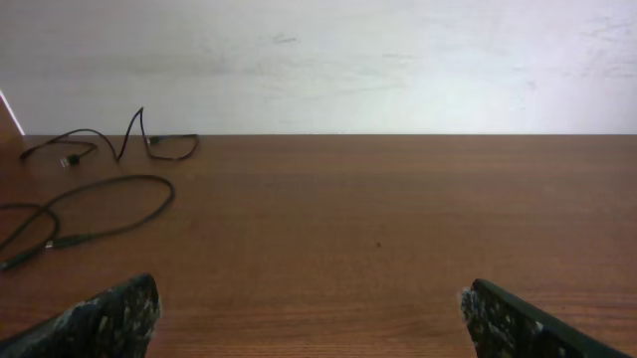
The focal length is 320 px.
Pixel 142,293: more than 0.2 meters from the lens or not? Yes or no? no
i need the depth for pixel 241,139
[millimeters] Pixel 241,139 sits 609 millimeters from the camera.
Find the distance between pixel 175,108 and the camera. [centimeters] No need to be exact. Pixel 175,108 sits 61 centimeters from the camera.
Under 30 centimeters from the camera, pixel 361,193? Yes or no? no
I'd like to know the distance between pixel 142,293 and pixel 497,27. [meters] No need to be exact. The Euclidean distance from pixel 142,293 to pixel 497,27 measures 0.64 meters.
